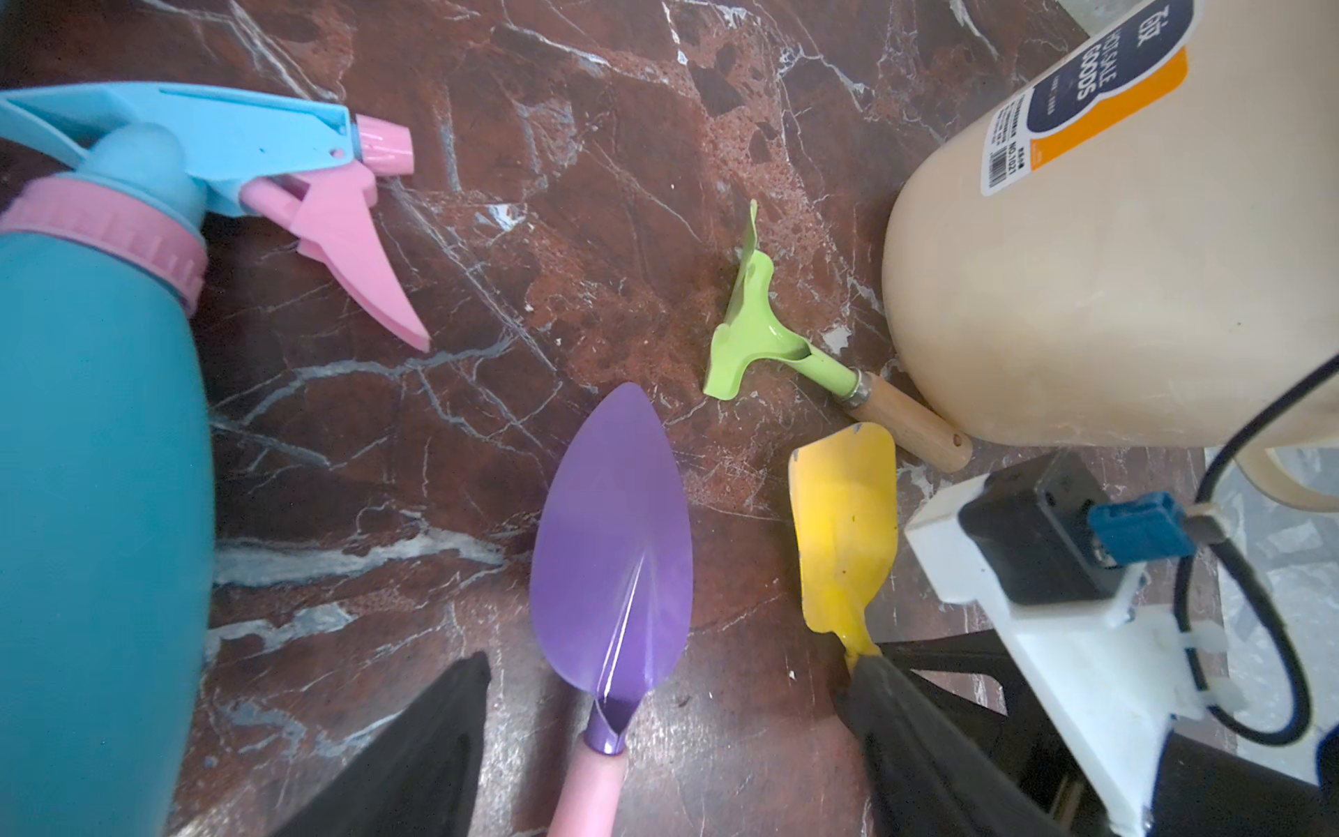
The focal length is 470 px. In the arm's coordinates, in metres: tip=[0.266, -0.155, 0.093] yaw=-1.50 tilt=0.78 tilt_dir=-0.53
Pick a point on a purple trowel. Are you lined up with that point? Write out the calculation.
Purple trowel: pixel (611, 536)
Where the gripper would land if lowered straight down: (579, 619)
Offset right in the image ~ 0.012 m
Offset up in the image ~ 0.022 m
Image right, in the arm's axes = (cos(yaw), sin(yaw)) = (cos(-1.50), sin(-1.50)) = (0.071, -0.997)
Image up, in the arm's axes = (-sin(yaw), cos(yaw)) = (0.997, 0.071)
Move = offset right * image right + offset up * image up = 0.012 * (0.071, -0.997) + 0.022 * (0.997, 0.071) = (0.023, -0.010) m
Target = tip + move = (0.266, -0.155) + (0.023, -0.010) = (0.289, -0.165) m
Length of the move = sqrt(0.023**2 + (-0.010)**2) = 0.025 m
Lined up (within 0.02 m)? 0.025 >= 0.02, so no
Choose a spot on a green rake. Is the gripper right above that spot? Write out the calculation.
Green rake: pixel (761, 333)
Where the gripper would land if lowered straight down: (579, 619)
Offset right in the image ~ 0.089 m
Offset up in the image ~ 0.102 m
Image right, in the arm's axes = (cos(yaw), sin(yaw)) = (cos(-1.50), sin(-1.50)) = (0.071, -0.997)
Image up, in the arm's axes = (-sin(yaw), cos(yaw)) = (0.997, 0.071)
Move = offset right * image right + offset up * image up = 0.089 * (0.071, -0.997) + 0.102 * (0.997, 0.071) = (0.108, -0.081) m
Target = tip + move = (0.266, -0.155) + (0.108, -0.081) = (0.374, -0.236) m
Length of the move = sqrt(0.108**2 + (-0.081)**2) = 0.135 m
Lined up (within 0.02 m)? 0.135 >= 0.02, so no
